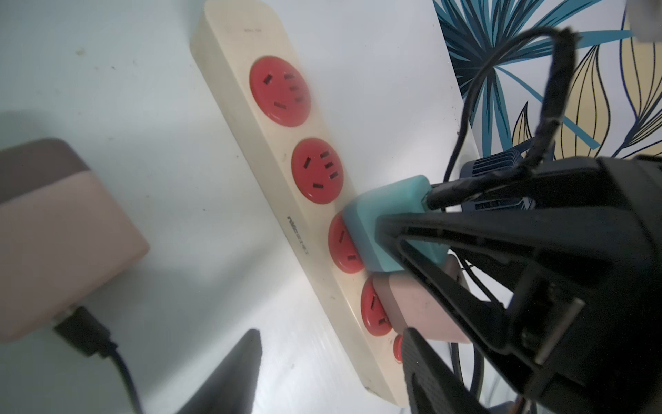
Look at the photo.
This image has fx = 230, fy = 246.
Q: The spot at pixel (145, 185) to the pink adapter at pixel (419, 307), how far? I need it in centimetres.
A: 14.7
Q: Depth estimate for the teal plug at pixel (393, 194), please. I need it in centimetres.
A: 11.8
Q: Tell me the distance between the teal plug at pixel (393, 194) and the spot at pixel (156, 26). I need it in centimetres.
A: 14.8
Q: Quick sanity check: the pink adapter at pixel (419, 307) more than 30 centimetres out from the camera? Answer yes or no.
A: no
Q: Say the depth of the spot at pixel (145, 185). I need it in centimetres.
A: 10.7
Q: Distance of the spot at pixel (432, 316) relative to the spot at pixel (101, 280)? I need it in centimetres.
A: 14.1
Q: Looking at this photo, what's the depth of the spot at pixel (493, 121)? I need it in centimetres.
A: 43.3
